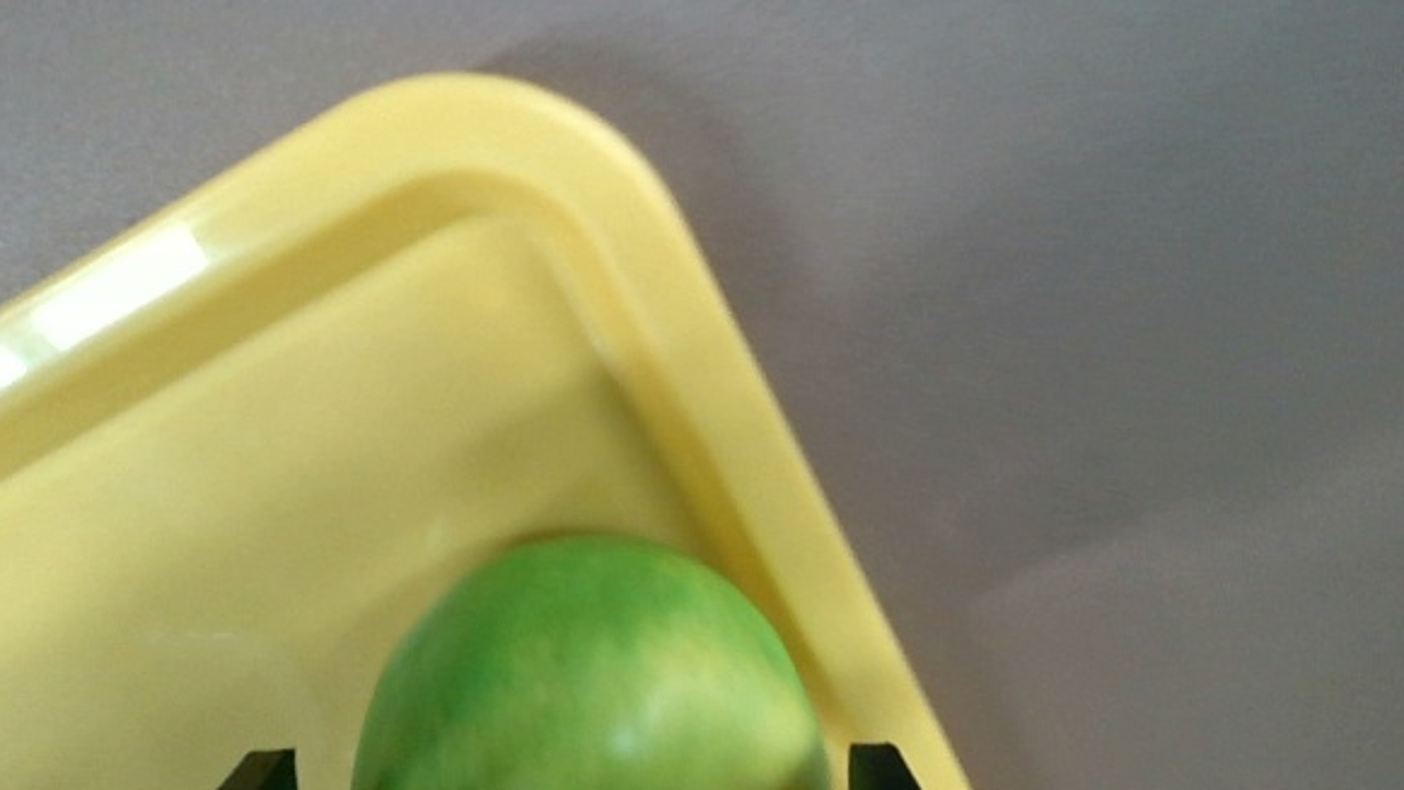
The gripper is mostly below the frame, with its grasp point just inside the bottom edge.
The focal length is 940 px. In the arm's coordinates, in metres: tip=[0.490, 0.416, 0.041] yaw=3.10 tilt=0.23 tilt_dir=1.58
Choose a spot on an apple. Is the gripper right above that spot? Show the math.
Apple: pixel (590, 781)
Where the gripper would land: (574, 764)
Offset right in the image ≈ 0.004 m
Offset up in the image ≈ 0.020 m
Image right, in the arm's axes = (cos(yaw), sin(yaw)) = (cos(3.10), sin(3.10)) = (-0.999, 0.042)
Image up, in the arm's axes = (-sin(yaw), cos(yaw)) = (-0.042, -0.999)
Move = offset right × image right + offset up × image up = 0.004 × (-0.999, 0.042) + 0.020 × (-0.042, -0.999) = (-0.005, -0.020) m
Goal = tip + move = (0.490, 0.416) + (-0.005, -0.020) = (0.485, 0.396) m
Length of the move = √((-0.005)² + (-0.020)²) = 0.021 m
Lined up (within 0.02 m)? 0.021 ≥ 0.02, so no
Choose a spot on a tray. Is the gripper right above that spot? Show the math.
Tray: pixel (165, 503)
Where the gripper would land: (574, 764)
Offset right in the image ≈ -0.082 m
Offset up in the image ≈ 0.036 m
Image right, in the arm's axes = (cos(yaw), sin(yaw)) = (cos(3.10), sin(3.10)) = (-0.999, 0.042)
Image up, in the arm's axes = (-sin(yaw), cos(yaw)) = (-0.042, -0.999)
Move = offset right × image right + offset up × image up = -0.082 × (-0.999, 0.042) + 0.036 × (-0.042, -0.999) = (0.080, -0.039) m
Goal = tip + move = (0.490, 0.416) + (0.080, -0.039) = (0.570, 0.377) m
Length of the move = √(0.080² + (-0.039)²) = 0.089 m
Lined up (within 0.02 m)? 0.089 ≥ 0.02, so no
